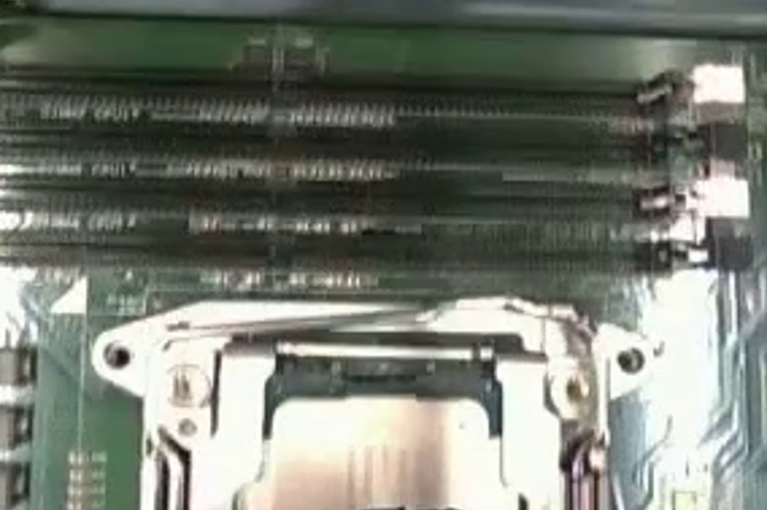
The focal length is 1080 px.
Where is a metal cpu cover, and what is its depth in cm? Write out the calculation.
Position in the image: (293, 419)
Endpoints: (145, 479), (602, 475)
Size in pixels = √((602 − 145)² + (479 − 475)²) = 457 px
True size ≈ 8.1 cm
Depth = focal length × true size / size in pixels = 1080 × 8.1 / 457 = 19.1 cm
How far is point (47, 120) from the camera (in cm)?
19.7
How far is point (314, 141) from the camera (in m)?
0.201
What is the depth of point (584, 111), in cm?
20.5
